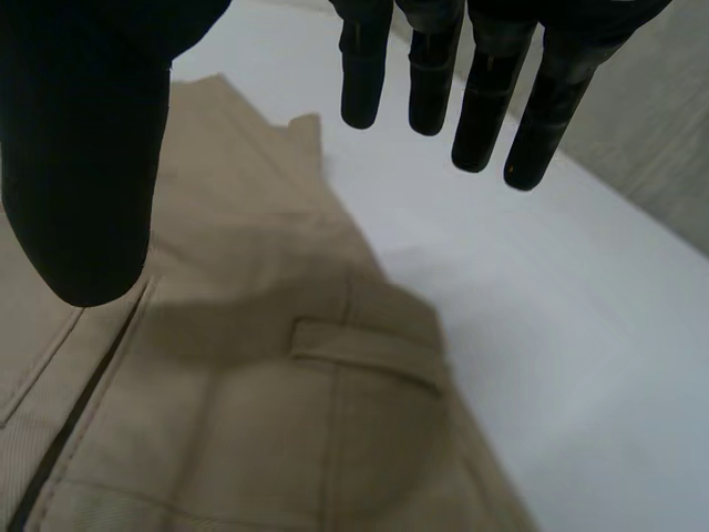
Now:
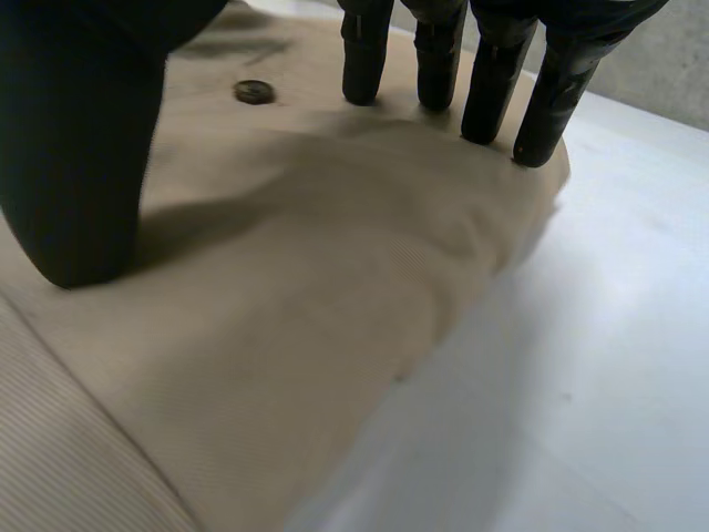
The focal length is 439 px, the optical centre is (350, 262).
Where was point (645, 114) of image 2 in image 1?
[691, 259]
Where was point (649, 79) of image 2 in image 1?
[707, 222]
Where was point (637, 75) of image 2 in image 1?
[695, 214]
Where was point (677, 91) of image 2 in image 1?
out of view
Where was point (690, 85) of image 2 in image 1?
out of view
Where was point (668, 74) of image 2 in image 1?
out of view
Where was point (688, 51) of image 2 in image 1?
out of view
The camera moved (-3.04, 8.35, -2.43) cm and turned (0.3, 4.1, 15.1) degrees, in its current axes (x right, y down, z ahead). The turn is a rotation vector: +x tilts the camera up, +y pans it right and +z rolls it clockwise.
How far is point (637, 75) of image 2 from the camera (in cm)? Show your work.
Match in image 1: (695, 214)
Lens distortion: small
With the camera's turn undone = (695, 214) rotated by (-0.3, -4.1, -15.1) degrees = (624, 139)
Shift in y = 139 - 75 = 64 px
Pixels from centre = 139 - 262 = -123 px
Depth = (focal length × move down - pixels from centre × move ahead) / shift = (439 × 8.35 - (-123) × (-2.43)) / 64 = (3665.65 - 298.89) / 64 = 3366.76 / 64 = 52.6 cm
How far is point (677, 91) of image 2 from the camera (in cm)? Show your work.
Match in image 1: out of view, so can't triangulate
Depth ≈ 49.9 cm
